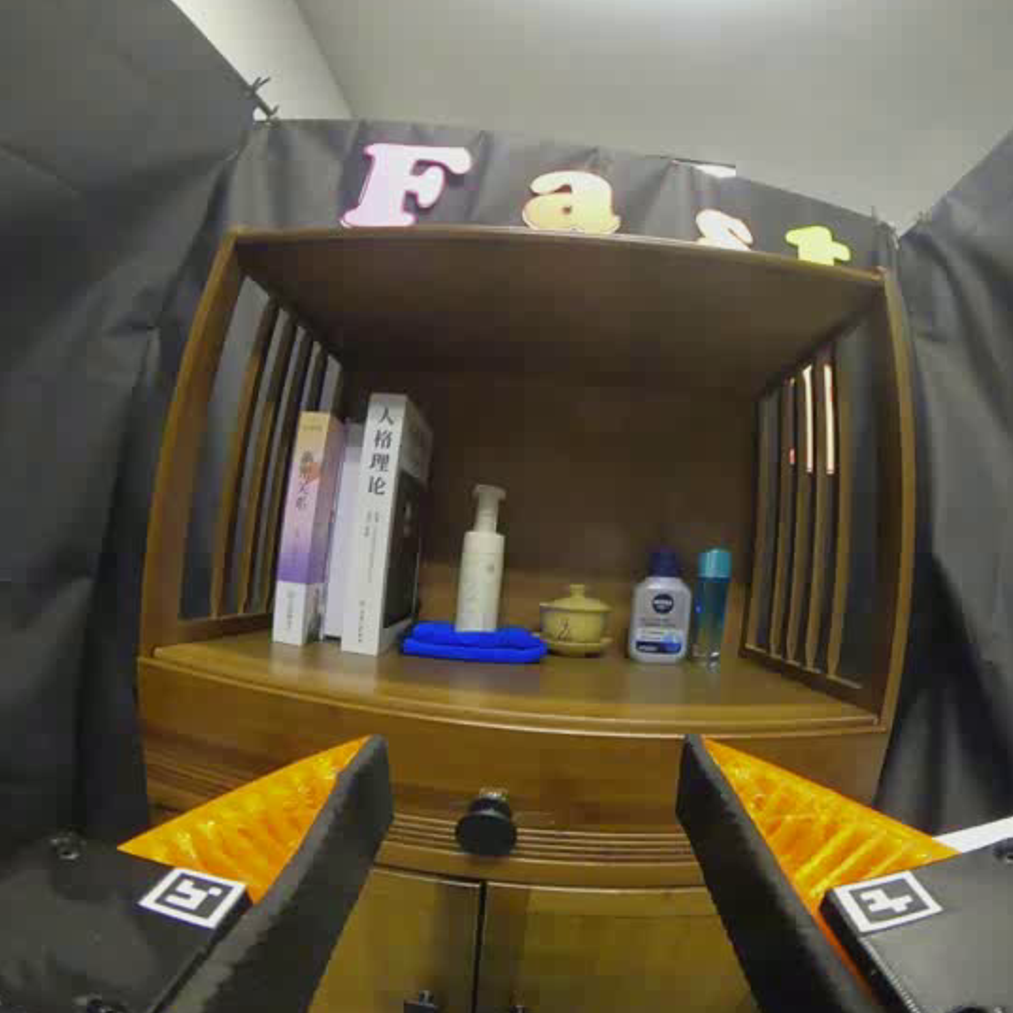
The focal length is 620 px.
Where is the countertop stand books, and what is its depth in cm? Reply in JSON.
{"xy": [370, 529], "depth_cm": 54.1}
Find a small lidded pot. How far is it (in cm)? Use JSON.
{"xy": [576, 619], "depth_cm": 63.0}
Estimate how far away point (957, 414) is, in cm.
117.7
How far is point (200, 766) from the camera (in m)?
0.35
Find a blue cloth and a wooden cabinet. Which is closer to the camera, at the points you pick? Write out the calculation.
Blue cloth: pixel (474, 642), depth ≈ 56.5 cm
Wooden cabinet: pixel (521, 704), depth ≈ 40.4 cm
Depths: 40.4 < 56.5
Closer: wooden cabinet
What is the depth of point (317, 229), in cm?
42.8
